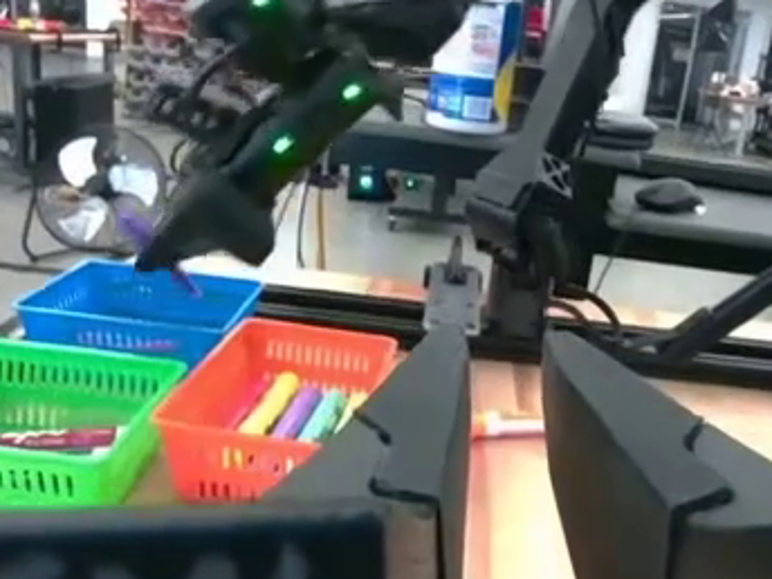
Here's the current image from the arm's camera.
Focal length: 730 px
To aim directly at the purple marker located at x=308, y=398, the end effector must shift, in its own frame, down.
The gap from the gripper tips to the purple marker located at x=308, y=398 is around 0.40 m.
